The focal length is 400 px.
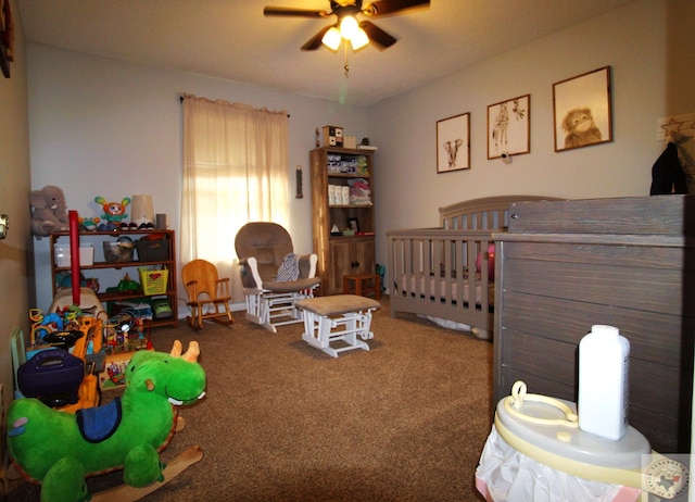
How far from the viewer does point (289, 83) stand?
4441mm

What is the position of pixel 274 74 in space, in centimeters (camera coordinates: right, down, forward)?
(-77, -185, 417)

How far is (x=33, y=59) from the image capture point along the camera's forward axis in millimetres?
3387

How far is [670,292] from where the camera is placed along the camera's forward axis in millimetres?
871

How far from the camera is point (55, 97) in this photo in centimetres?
348

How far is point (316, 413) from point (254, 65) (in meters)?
3.39

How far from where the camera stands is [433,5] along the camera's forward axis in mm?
2871

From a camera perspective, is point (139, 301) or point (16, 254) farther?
point (139, 301)

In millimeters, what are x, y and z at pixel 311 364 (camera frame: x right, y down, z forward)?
(-234, 729, 2559)

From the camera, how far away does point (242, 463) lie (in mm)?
1498

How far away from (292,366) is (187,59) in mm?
3054

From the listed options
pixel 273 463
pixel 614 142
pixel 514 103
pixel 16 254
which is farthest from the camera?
pixel 514 103

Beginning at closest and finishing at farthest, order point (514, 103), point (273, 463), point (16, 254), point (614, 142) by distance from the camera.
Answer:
1. point (273, 463)
2. point (16, 254)
3. point (614, 142)
4. point (514, 103)

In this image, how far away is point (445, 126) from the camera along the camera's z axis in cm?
437

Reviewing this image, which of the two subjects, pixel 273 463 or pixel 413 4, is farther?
pixel 413 4

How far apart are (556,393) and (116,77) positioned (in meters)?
4.34

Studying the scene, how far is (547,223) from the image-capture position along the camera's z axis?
1.09 meters

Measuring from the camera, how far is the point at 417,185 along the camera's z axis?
476cm

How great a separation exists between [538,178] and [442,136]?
123 cm

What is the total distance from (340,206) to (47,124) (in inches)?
117

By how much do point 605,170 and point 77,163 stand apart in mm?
4491

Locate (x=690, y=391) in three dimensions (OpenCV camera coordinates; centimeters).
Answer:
(73, 30, 84)
